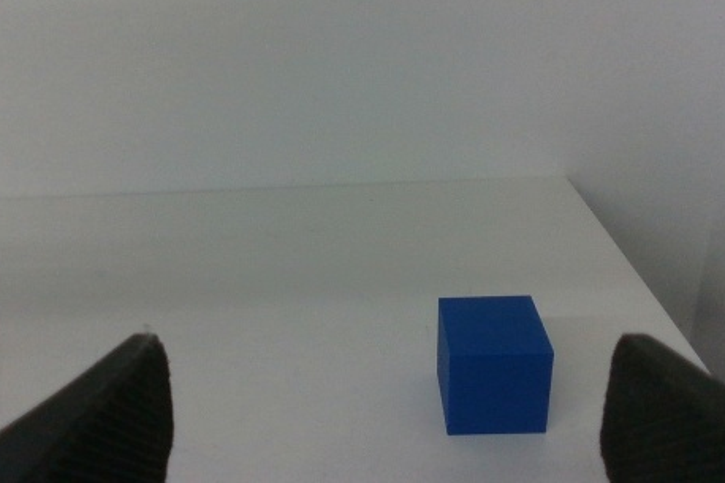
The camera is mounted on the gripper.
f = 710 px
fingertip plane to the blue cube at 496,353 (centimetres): 19.4
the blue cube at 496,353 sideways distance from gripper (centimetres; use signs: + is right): 6.4
